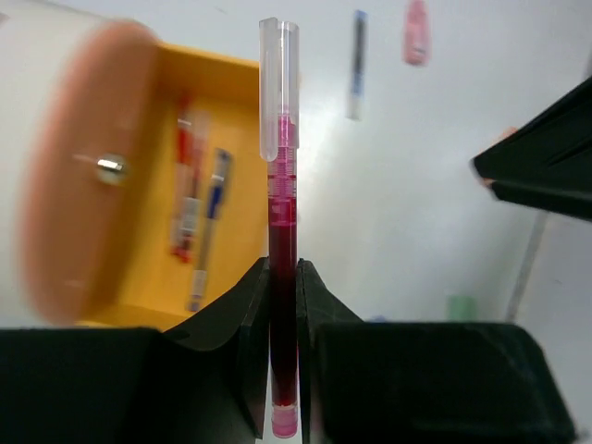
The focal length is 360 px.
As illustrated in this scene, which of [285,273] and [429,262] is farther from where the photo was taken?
[429,262]

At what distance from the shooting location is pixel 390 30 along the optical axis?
0.471 meters

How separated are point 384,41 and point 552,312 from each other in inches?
15.99

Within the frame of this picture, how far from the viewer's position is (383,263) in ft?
1.455

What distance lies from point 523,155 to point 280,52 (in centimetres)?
14.2

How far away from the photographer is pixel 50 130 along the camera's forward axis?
0.182 metres

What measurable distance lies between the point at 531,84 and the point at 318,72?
286 mm

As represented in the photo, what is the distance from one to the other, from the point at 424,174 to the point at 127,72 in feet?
1.155

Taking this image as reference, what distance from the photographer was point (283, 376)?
12.7 centimetres

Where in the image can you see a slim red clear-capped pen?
[282,213]

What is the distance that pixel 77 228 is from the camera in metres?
0.218

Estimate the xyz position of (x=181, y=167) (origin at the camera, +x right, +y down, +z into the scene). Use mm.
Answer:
(-109, -50, 335)

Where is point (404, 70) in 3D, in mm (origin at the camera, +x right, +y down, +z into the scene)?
(137, -197, 468)

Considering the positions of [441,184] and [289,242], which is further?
[441,184]

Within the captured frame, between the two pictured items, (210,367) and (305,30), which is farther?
(305,30)

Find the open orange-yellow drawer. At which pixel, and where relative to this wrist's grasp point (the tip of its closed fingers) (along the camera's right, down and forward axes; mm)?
(245, 166), offset (-44, -70, 191)

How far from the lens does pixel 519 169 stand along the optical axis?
7.37 inches

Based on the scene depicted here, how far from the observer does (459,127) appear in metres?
0.466

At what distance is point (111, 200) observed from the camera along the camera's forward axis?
0.248 meters
